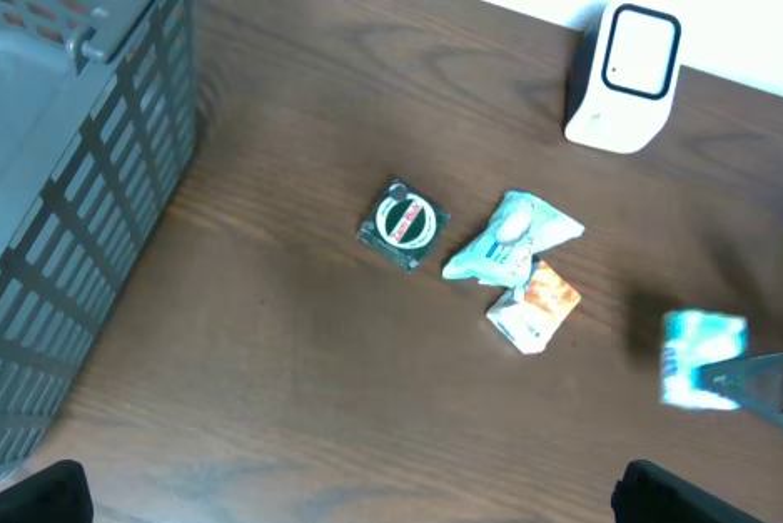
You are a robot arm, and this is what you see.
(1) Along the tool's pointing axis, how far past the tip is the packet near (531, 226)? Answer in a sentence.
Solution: The along-axis distance from the fingertips to the packet near (531, 226) works out to 0.404 meters.
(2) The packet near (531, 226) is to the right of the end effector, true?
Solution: Yes
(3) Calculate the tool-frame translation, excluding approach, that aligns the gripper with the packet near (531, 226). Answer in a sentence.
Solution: The in-plane displacement from the gripper axis to the packet near (531, 226) amounts to 0.168 meters right and 0.084 meters down.
